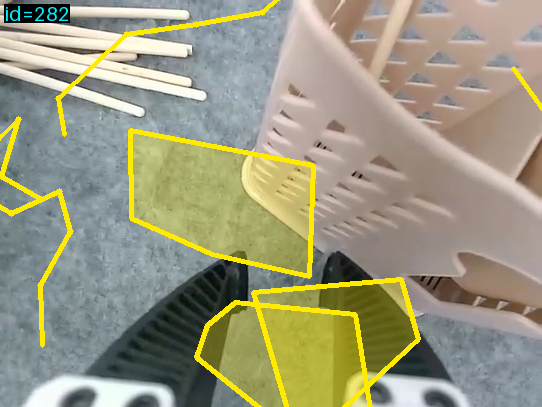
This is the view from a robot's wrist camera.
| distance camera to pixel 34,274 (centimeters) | 21 |
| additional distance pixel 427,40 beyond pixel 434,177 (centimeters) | 6 |
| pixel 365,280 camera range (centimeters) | 12 |
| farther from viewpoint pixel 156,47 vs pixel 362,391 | pixel 156,47 |
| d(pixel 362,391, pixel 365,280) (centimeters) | 5 |
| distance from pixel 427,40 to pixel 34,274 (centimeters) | 22 |
